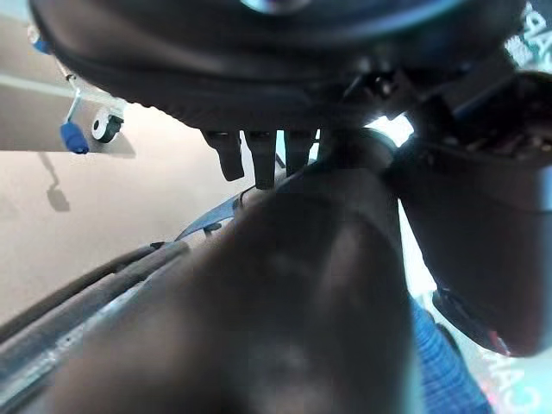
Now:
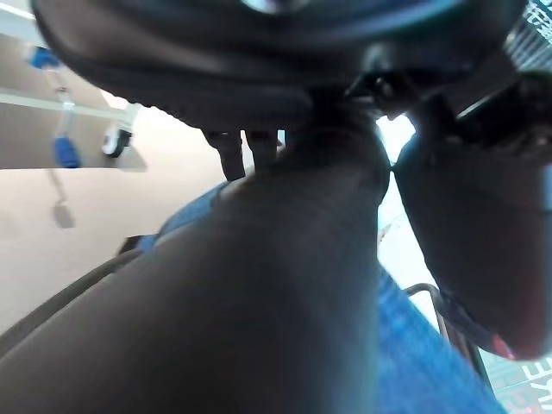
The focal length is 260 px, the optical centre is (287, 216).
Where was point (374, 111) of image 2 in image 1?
on the gripper
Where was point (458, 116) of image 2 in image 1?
on the gripper
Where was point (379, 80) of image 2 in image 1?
on the gripper
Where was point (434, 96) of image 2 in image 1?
on the gripper
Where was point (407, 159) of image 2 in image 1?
on the gripper
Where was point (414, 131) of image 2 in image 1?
on the gripper
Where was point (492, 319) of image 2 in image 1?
on the gripper
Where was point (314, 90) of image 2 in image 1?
on the gripper
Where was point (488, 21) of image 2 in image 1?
on the gripper
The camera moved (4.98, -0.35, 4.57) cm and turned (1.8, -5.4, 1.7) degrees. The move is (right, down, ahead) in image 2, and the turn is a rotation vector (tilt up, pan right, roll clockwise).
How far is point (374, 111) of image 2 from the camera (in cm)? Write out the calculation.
Match in image 1: it moves with the camera, so can't triangulate
Estimated depth: about 6.7 cm
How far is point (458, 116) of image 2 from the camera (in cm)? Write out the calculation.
Match in image 1: it moves with the camera, so can't triangulate
Estimated depth: about 5.9 cm
